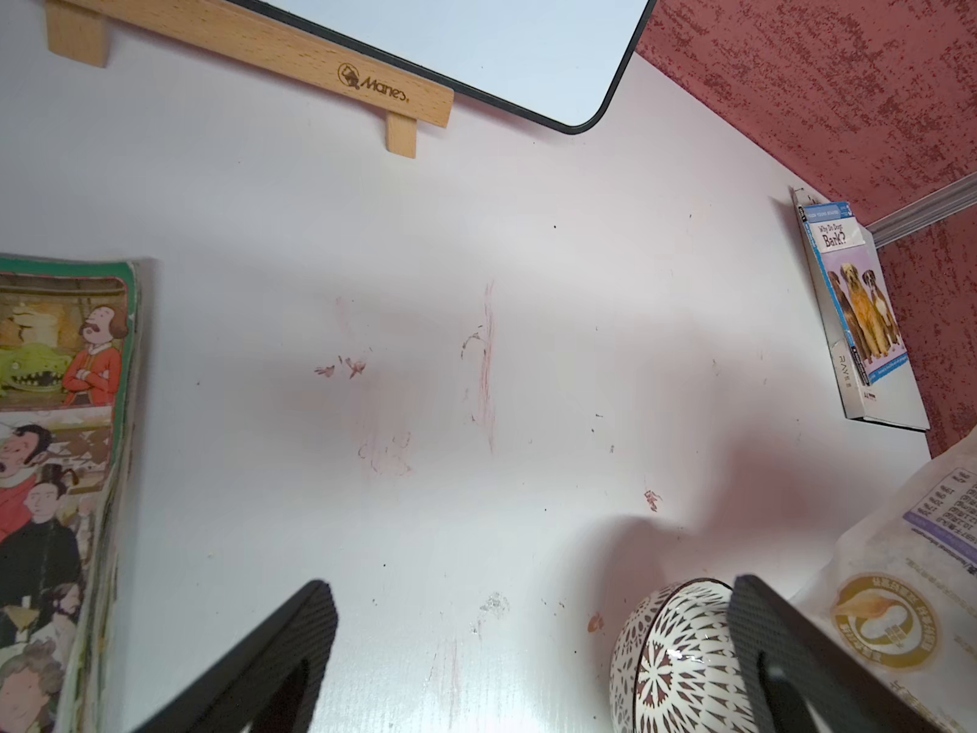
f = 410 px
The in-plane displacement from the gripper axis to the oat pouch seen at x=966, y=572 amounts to 20.3 cm right and 8.0 cm down.
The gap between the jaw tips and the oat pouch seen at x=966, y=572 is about 22.8 cm.
